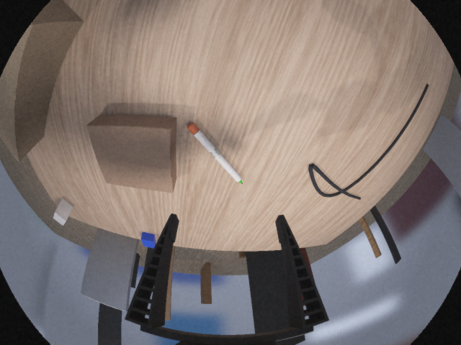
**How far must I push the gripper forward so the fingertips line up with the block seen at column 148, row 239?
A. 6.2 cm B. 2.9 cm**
A. 6.2 cm

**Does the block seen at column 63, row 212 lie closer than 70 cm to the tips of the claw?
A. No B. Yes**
B. Yes

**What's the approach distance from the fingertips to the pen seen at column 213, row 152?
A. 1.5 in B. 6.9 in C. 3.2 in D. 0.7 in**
C. 3.2 in

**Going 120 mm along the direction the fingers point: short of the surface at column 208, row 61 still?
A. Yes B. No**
B. No

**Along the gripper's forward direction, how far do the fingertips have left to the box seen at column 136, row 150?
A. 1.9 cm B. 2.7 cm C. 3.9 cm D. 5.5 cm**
D. 5.5 cm

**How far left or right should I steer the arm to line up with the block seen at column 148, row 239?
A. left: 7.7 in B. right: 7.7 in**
A. left: 7.7 in

